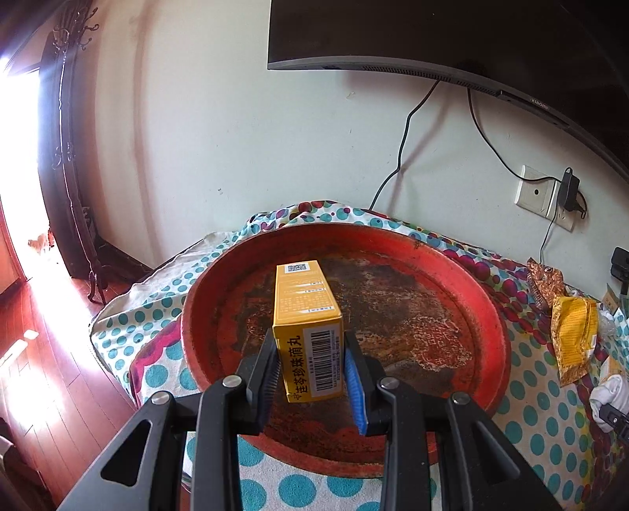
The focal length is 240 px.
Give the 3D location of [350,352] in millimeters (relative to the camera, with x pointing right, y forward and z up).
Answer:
(16, 97, -34)

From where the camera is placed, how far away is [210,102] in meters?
0.520

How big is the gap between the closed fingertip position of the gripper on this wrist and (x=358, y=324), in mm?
125

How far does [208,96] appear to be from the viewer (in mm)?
511

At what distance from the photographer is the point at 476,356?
7.89 inches

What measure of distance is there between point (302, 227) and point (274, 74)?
404 mm

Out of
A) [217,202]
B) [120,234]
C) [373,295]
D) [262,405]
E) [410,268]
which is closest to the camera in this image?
[262,405]

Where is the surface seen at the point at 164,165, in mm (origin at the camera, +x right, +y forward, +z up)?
(-546, 721, 395)

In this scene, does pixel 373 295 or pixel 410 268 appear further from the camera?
pixel 410 268

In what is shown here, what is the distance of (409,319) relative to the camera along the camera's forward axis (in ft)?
0.824

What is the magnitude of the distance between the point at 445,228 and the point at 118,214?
161.0 cm

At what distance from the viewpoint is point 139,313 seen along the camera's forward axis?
407 millimetres

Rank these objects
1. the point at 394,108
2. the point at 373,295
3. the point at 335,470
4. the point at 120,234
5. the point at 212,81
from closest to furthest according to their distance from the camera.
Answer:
the point at 335,470 < the point at 373,295 < the point at 394,108 < the point at 212,81 < the point at 120,234

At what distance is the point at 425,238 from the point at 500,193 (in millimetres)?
206

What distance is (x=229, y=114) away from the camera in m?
0.519

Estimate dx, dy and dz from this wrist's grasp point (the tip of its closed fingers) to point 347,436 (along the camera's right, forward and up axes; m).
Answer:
(0.027, 0.016, -0.086)

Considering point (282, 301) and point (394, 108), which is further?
point (394, 108)

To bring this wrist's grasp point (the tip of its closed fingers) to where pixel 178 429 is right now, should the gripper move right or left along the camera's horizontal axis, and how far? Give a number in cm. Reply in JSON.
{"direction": "left", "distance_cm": 4.3}

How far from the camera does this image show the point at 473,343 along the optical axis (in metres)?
0.217

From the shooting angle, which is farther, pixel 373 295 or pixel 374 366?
pixel 373 295

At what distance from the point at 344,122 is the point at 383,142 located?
9.1cm

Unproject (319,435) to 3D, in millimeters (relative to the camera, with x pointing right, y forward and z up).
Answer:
(7, 147, -119)

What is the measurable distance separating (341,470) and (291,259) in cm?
27.7

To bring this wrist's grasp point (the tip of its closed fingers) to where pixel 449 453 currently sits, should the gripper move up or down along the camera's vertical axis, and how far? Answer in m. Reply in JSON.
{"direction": "down", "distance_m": 0.018}

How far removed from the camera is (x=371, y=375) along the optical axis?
81mm

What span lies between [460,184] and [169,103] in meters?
0.895

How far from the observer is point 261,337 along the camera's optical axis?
0.732 feet
